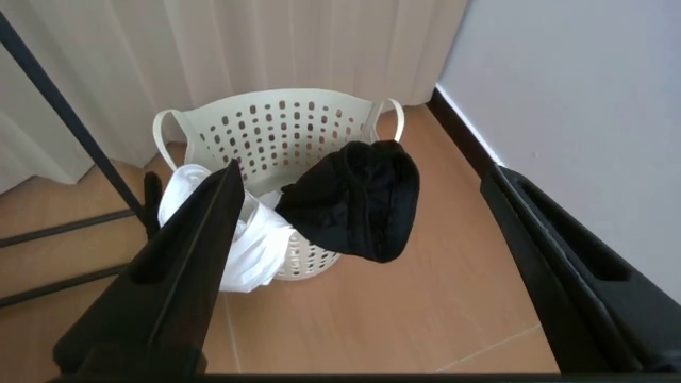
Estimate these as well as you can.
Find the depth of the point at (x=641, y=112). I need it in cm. Looks like 65.8 cm.
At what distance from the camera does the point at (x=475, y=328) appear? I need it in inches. Close to 33.2 in.
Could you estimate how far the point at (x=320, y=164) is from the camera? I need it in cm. Its depth is about 59.6 cm.
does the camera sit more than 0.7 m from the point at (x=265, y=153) Yes.
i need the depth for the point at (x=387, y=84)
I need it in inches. The camera is 45.4 in from the point at (x=387, y=84).
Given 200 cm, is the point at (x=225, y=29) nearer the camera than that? Yes.
